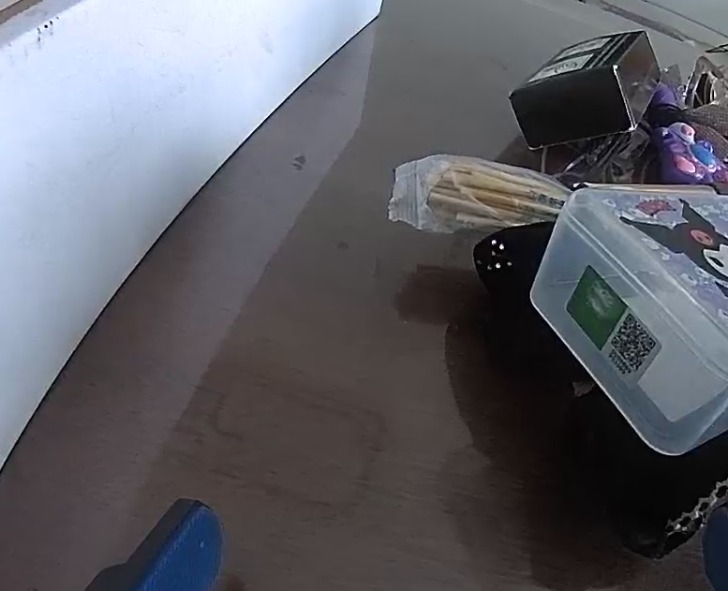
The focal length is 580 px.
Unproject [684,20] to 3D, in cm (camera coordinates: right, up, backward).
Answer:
(146.9, 138.1, -225.9)

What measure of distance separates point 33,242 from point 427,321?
0.418 ft

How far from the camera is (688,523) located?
11.6cm

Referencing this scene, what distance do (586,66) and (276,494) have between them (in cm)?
23.3

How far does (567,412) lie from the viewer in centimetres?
16.9

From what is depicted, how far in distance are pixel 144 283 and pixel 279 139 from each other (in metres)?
0.101

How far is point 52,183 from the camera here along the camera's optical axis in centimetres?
13.7

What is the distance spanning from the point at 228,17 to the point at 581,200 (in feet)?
0.486

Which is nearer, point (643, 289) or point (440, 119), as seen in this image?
point (643, 289)

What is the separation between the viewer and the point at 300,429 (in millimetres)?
163

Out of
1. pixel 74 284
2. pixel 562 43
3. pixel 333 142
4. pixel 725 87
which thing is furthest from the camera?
pixel 562 43

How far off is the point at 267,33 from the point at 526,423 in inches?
7.56

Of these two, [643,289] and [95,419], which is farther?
[95,419]

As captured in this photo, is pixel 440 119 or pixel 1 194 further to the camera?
pixel 440 119

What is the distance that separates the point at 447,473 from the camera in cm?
15.7

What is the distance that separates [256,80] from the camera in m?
0.242

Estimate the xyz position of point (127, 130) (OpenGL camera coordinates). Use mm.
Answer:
(-74, 51, -164)

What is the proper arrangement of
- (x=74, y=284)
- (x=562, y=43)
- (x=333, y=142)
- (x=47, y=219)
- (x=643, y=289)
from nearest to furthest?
(x=643, y=289)
(x=47, y=219)
(x=74, y=284)
(x=333, y=142)
(x=562, y=43)

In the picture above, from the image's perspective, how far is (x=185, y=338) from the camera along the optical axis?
181 millimetres

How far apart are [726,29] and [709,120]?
2.684m

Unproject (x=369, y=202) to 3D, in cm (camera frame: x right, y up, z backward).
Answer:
(0.2, 3.8, -23.6)

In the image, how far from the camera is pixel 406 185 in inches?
8.04

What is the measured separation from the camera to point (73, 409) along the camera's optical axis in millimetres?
158
